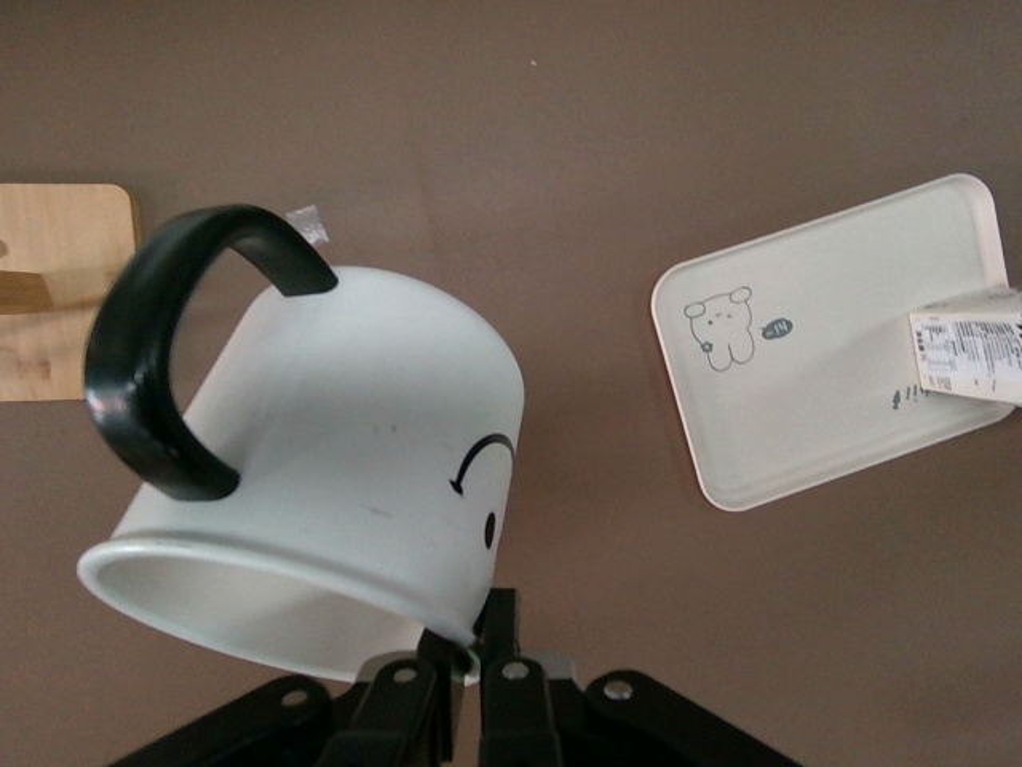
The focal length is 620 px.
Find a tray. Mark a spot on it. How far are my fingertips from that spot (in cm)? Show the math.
Where the fingertips would meet: pixel (477, 624), depth ≈ 16.4 cm
Tray: pixel (783, 328), depth ≈ 52.5 cm
Forward = object depth − fingertip depth = 52.5 − 16.4 = 36.1 cm
Right of the fingertips ≈ 23.8 cm
Down from the fingertips ≈ -11.5 cm
Total distance = √(forward² + right² + down²) = √(36.1² + 23.8² + (-11.5)²) = 44.7 cm
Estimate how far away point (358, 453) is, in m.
0.13
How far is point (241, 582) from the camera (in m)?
0.17
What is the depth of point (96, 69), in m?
0.45
